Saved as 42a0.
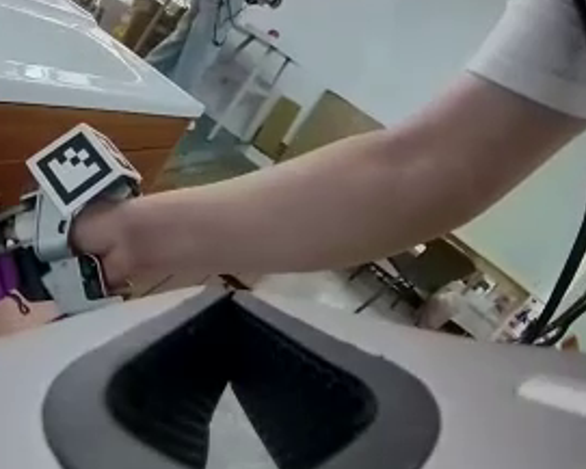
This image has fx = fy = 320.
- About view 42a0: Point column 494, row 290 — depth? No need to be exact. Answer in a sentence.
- Looking through the camera, point column 494, row 290 is about 9 ft away.
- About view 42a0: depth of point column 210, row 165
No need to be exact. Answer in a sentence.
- Point column 210, row 165 is at a depth of 7 ft.
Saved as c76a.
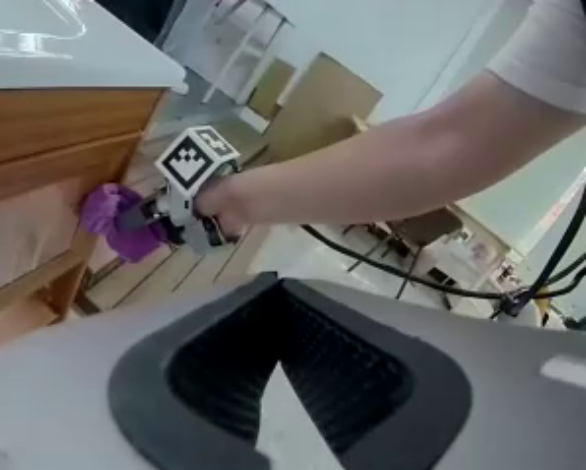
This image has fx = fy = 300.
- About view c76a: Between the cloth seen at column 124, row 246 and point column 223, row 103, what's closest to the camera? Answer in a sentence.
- Weighing the cloth seen at column 124, row 246 against point column 223, row 103 for camera distance, the nearer is the cloth seen at column 124, row 246.
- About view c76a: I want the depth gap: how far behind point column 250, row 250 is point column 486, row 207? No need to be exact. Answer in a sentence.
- The camera's distance to point column 486, row 207 is greater than its distance to point column 250, row 250 by 4 ft.
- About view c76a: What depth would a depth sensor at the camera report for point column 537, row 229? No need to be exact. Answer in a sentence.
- Looking through the camera, point column 537, row 229 is about 9 ft away.
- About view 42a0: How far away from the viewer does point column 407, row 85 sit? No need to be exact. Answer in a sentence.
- From the lens, point column 407, row 85 is about 8 ft away.
